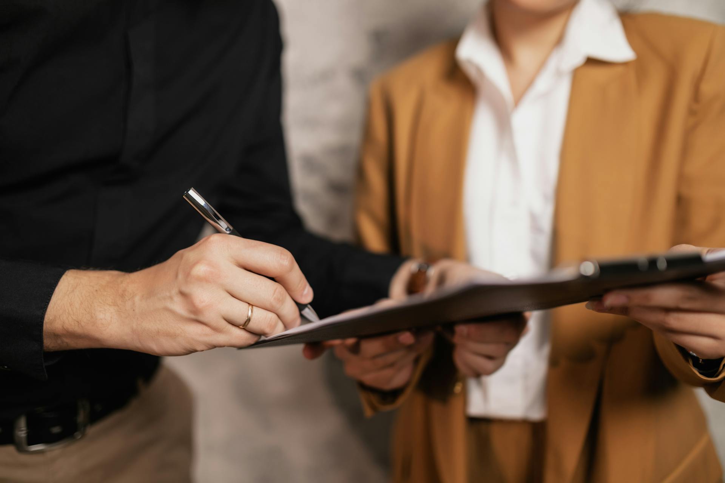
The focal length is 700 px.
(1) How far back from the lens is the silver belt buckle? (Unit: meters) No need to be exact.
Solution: 0.54 metres
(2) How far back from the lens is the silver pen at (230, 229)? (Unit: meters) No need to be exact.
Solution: 0.43 metres
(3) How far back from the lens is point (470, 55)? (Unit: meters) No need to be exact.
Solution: 0.57 metres
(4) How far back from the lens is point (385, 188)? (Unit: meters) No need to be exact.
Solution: 0.63 metres
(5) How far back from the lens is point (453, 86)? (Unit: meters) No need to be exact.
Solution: 0.60 metres
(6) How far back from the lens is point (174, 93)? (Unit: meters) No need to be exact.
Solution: 0.58 metres
